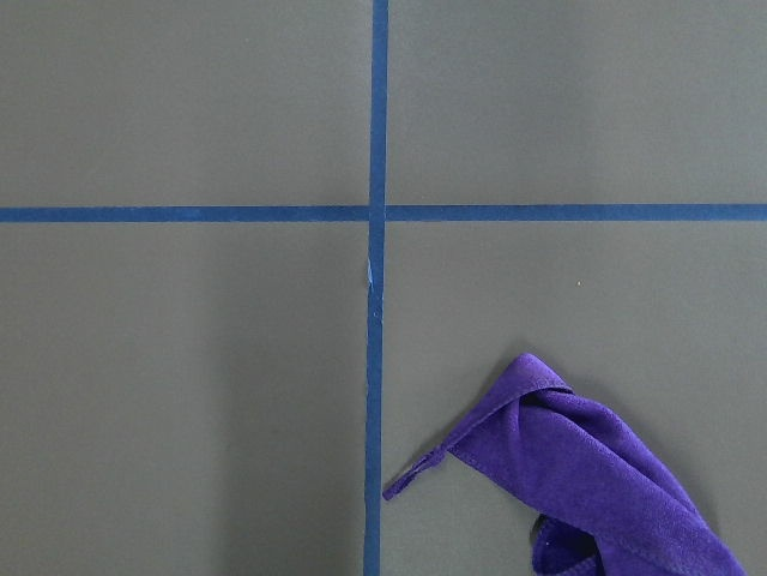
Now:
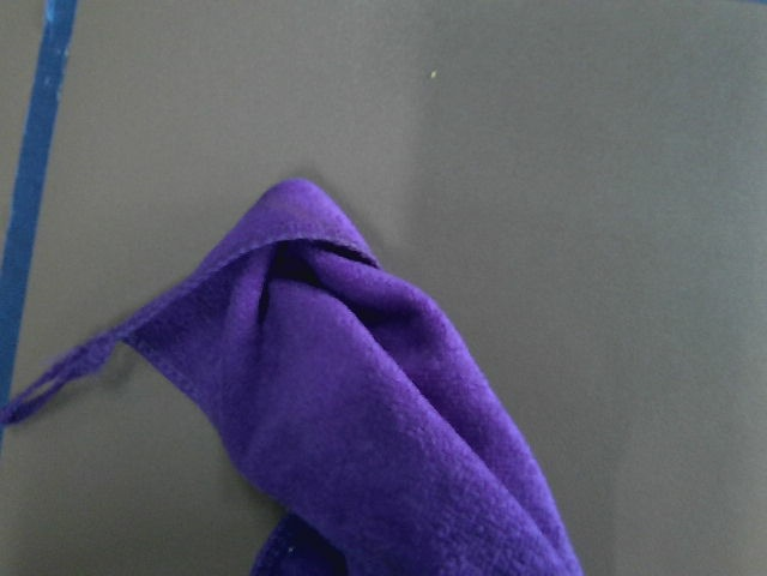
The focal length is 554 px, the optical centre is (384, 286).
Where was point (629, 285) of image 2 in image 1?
[703, 380]
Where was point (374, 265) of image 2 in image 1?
[573, 393]
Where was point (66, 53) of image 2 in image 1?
[382, 298]
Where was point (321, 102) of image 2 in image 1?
[523, 306]
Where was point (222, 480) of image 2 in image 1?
[501, 513]
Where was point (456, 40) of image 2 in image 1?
[589, 264]
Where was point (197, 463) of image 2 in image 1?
[486, 506]
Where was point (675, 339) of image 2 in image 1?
[732, 405]
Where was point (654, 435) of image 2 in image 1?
[729, 457]
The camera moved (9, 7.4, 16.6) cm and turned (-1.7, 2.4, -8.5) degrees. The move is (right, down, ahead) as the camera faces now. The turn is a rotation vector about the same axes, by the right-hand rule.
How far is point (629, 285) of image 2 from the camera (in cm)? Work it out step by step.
In image 1: (703, 380)
Lens distortion: small
Corrected for the turn = (703, 380) rotated by (1.7, -2.4, 8.5) degrees = (656, 404)
Disparity in y = 404 - 285 = 119 px
Pixels from centre = 404 - 286 = 118 px
Depth = (focal length · move down - pixels from centre · move ahead) / disparity = (554 · 7.4 - 118 · 16.6) / 119 = (4099.6 - 1958.8) / 119 = 2140.8 / 119 = 18.0 cm
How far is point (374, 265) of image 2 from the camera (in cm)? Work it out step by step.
In image 1: (573, 393)
Lens distortion: small
Corrected for the turn = (573, 393) rotated by (1.7, -2.4, 8.5) degrees = (530, 399)
Disparity in x = 530 - 374 = 156 px
Pixels from centre = 530 - 384 = 146 px
Depth = (focal length · move right - pixels from centre · move ahead) / disparity = (554 · 9 - 146 · 16.6) / 156 = (4986 - 2423.6) / 156 = 2562.4 / 156 = 16.4 cm
